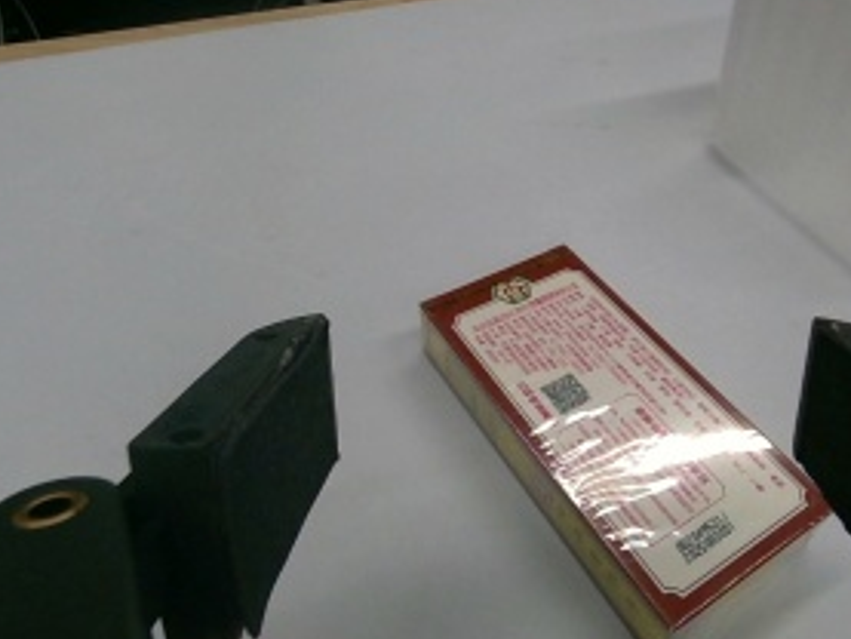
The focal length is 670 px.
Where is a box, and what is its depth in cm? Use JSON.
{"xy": [622, 437], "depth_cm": 18.3}
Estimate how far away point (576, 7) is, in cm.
43.8
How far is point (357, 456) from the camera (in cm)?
20.4
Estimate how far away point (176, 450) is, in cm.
6.6
